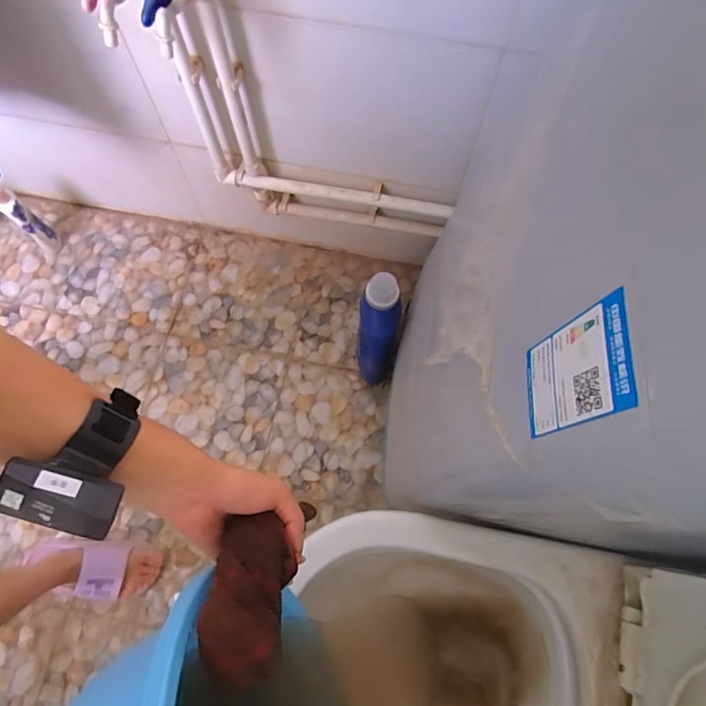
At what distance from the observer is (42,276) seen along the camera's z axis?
1.217 m

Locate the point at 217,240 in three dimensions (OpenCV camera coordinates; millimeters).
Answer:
(-357, -297, 1254)

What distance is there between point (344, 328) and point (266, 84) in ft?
1.856

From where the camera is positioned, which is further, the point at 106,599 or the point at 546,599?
the point at 106,599

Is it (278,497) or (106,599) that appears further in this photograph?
(106,599)

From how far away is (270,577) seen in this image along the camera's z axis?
0.360 m

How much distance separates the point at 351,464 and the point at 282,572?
0.709 m

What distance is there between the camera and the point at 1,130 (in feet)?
3.458

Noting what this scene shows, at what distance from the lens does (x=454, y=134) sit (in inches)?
34.52

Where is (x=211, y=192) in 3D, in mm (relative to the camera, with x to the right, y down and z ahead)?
(-331, -377, 1115)

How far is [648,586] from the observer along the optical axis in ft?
1.821

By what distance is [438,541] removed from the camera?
2.039 feet

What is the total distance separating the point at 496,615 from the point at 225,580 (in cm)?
57.3

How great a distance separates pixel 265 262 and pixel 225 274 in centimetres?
10.7

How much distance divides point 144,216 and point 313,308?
0.523 m

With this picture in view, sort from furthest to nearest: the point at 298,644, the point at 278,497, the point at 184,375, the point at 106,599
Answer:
the point at 184,375 > the point at 106,599 > the point at 298,644 > the point at 278,497

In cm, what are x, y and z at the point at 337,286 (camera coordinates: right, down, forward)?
(-4.0, -16.9, 122.0)

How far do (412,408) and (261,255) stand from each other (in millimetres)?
569

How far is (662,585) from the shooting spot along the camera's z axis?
54.4 cm

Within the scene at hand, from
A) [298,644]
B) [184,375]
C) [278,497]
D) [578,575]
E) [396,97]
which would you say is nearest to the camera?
[278,497]

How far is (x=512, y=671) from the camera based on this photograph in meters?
0.695

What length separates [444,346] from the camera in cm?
56.3
